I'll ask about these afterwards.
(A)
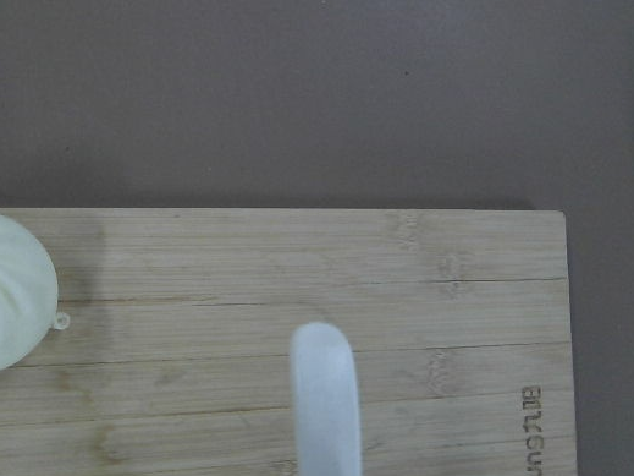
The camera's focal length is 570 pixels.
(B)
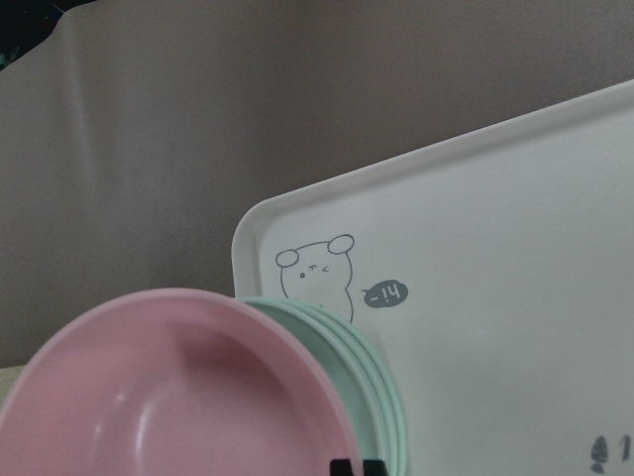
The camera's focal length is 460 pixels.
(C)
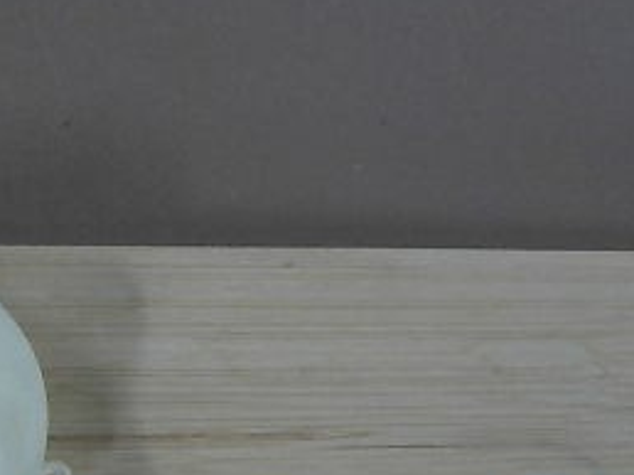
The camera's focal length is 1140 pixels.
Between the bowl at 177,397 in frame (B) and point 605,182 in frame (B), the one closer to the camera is the bowl at 177,397 in frame (B).
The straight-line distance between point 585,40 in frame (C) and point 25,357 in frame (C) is fourteen centimetres.
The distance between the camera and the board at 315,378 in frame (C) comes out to twenty-four centimetres.
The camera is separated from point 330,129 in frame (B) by thirty-two centimetres.
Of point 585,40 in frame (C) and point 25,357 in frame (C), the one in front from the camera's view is point 25,357 in frame (C).
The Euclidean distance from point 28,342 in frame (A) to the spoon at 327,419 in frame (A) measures twelve centimetres.
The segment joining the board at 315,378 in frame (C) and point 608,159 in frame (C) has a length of nine centimetres.
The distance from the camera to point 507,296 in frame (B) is twenty-five centimetres.
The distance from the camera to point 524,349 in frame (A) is twenty-eight centimetres.
